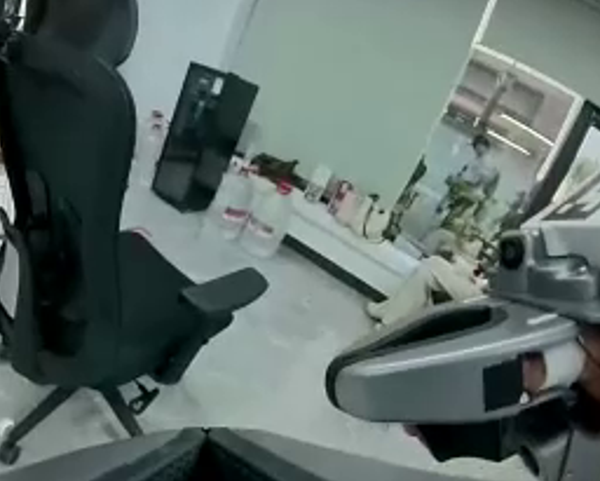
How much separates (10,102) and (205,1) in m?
2.978

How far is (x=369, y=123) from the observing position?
274.4cm

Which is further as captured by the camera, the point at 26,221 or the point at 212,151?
the point at 212,151

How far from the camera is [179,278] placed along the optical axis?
3.511 ft

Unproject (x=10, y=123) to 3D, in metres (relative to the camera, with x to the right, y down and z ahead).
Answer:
(-0.581, -0.260, 0.558)

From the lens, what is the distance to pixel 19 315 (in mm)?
539

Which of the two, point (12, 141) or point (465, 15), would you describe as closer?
point (12, 141)

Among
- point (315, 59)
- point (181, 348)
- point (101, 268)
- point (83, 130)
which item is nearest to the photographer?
point (83, 130)

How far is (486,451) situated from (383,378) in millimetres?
84

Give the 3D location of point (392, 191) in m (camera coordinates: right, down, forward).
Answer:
(0.710, -0.374, 2.778)

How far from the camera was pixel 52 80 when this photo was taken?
0.374 m

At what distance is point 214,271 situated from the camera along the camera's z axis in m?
2.079

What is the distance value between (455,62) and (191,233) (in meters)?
2.264

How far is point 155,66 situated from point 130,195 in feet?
4.994

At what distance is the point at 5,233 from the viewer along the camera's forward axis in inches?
20.36

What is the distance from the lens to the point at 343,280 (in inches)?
110.59

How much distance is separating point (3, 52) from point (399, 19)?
2824 millimetres

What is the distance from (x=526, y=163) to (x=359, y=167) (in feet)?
3.987

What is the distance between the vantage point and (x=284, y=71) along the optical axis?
2.873 meters

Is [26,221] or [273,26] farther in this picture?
[273,26]

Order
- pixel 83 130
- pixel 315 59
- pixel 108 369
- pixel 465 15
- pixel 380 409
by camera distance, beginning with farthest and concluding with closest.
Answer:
pixel 315 59 > pixel 465 15 > pixel 108 369 > pixel 83 130 > pixel 380 409

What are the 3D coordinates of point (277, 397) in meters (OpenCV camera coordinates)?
(-0.073, 0.662, 1.429)

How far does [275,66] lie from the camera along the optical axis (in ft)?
9.484
